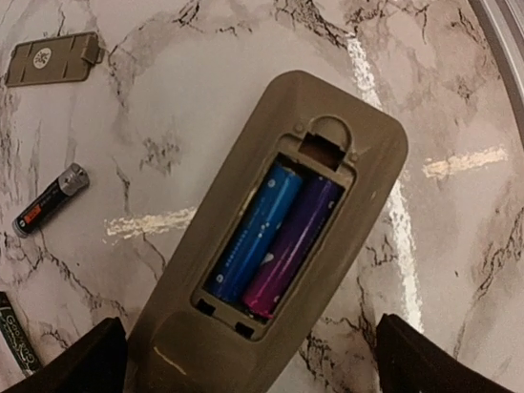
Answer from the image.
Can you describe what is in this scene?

A grey-brown device that looks like a remote control lies face down on a marble-patterned surface, with its battery compartment open and a blue and a purple battery inside. Its loose cover, a black battery and part of another dark item with pale printing lie to the left. Two dark gripper tips show at the bottom edge.

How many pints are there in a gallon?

There are 8 pints in a gallon.

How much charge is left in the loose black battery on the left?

I can't tell how much charge it has left from a photo.

What's the depth of the glossy purple cylindrical battery seen at (x=294, y=245) in this frame?

0.087 m.

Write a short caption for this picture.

An opened remote-like device shows its batteries on a marble-patterned surface.

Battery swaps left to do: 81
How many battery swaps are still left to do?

81 battery swaps

